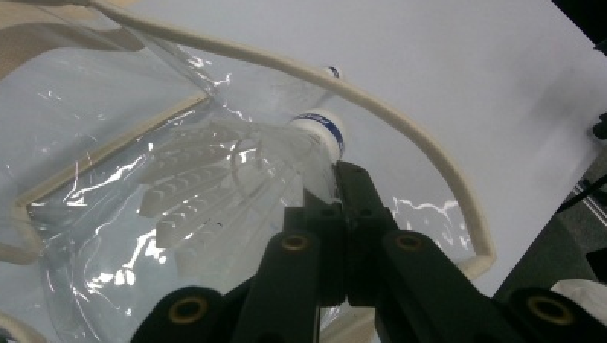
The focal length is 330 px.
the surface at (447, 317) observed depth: 5.1 cm
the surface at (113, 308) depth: 27.4 cm
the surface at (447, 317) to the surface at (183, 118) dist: 32.3 cm
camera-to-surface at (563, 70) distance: 49.9 cm
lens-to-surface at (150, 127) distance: 31.5 cm
